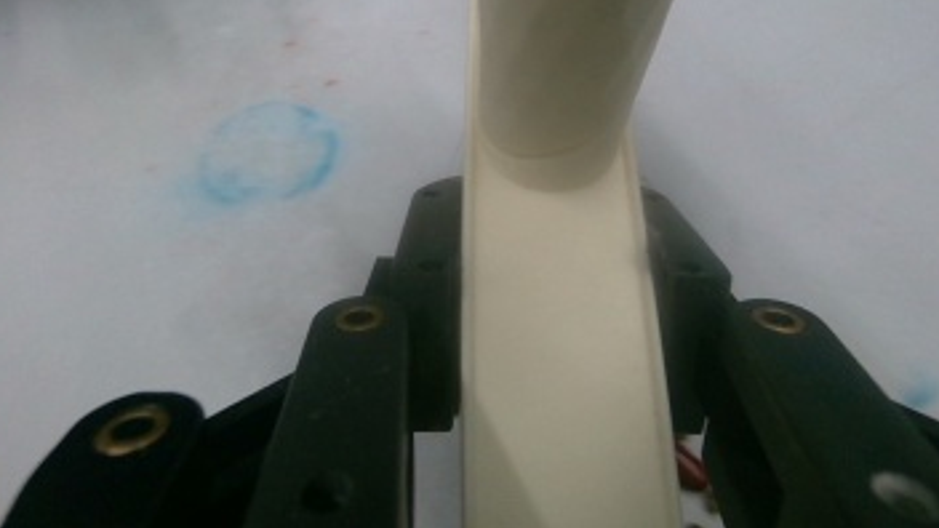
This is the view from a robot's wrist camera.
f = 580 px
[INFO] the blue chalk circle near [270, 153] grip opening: 0.048m
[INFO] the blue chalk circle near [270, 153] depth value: 0.204m
